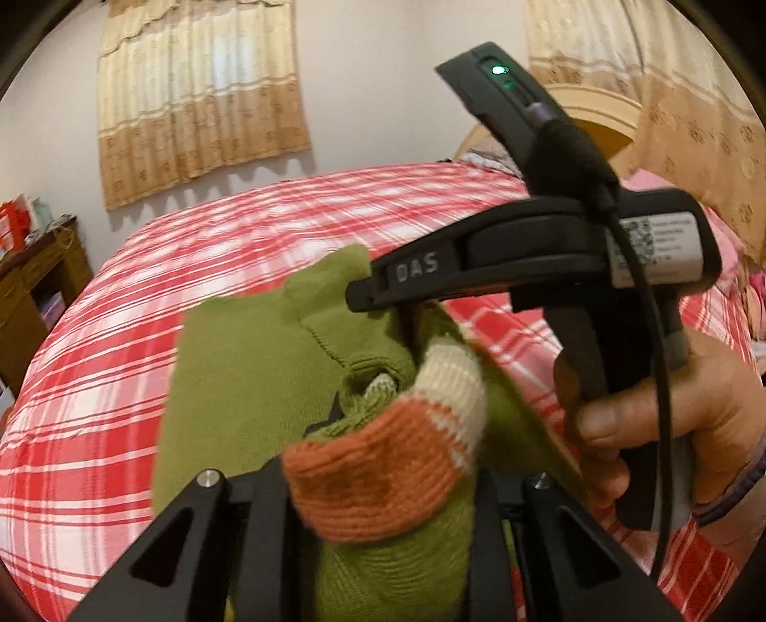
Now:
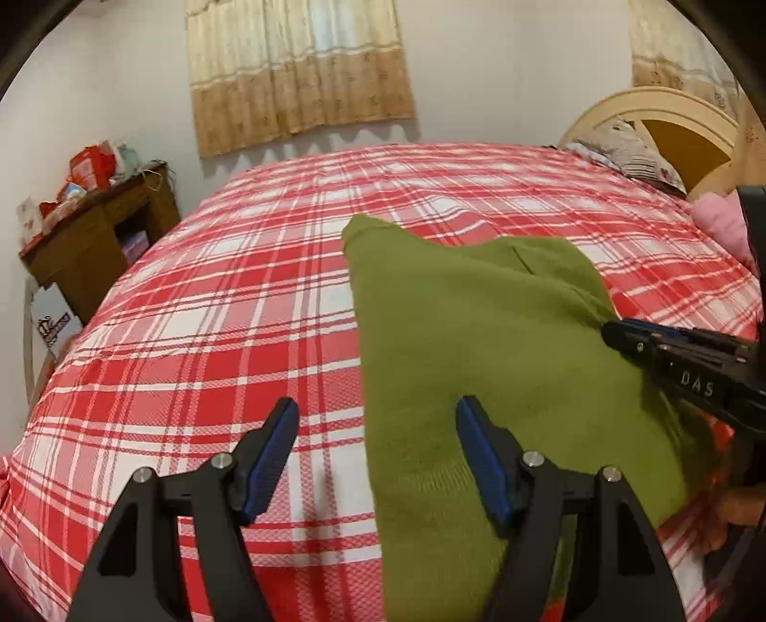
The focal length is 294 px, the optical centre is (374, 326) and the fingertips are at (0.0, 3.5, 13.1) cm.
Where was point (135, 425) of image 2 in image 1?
[61, 501]
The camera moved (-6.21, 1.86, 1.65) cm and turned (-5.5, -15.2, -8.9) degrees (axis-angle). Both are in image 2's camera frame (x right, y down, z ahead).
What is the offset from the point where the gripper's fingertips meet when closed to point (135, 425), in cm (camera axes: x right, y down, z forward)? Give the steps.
In image 1: (61, 501)
Lens distortion: too large to triangulate
Depth ≈ 16.5 cm
Right of the camera ≈ -18.9 cm
Down from the camera ≈ 7.8 cm
From the fingertips = (right, down, depth) - fingertips = (-18.9, 7.8, 16.5) - (0.0, 3.5, 13.1) = (-18.9, 4.3, 3.4) cm
Would closing now pinch that exact spot? no
